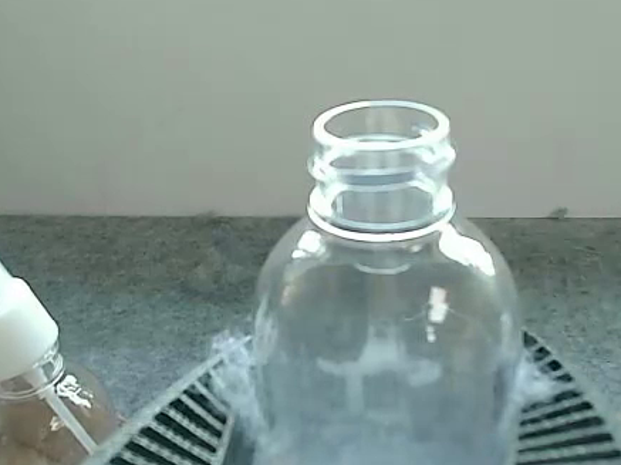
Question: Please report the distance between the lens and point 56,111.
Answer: Depth: 0.433 meters.

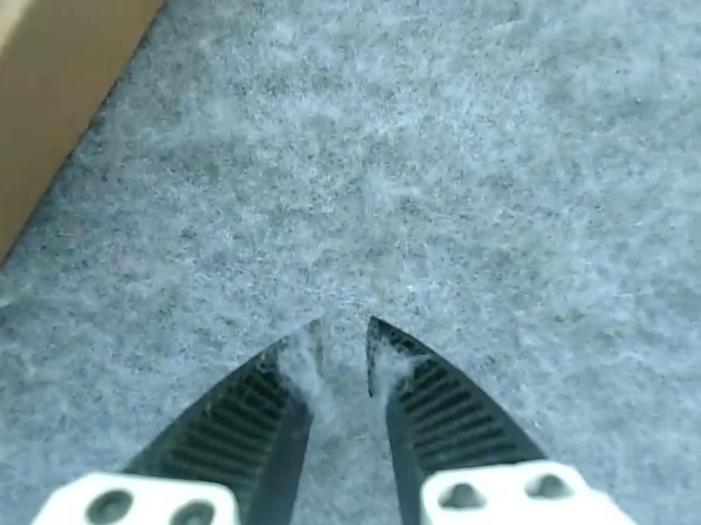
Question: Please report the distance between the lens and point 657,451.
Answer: Depth: 0.130 meters.

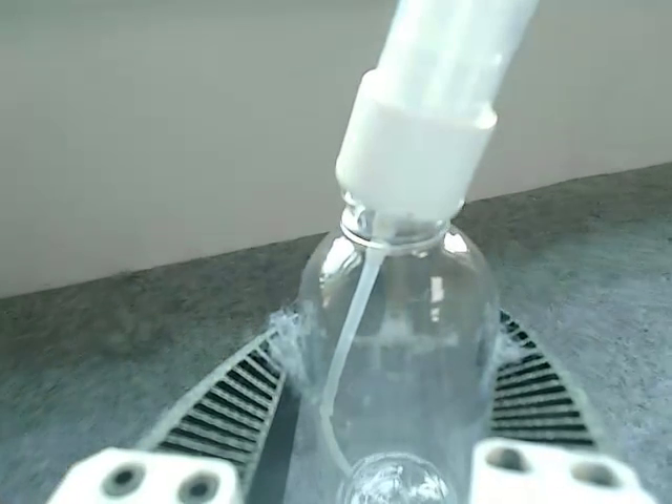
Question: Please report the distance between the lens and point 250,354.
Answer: Depth: 0.109 meters.

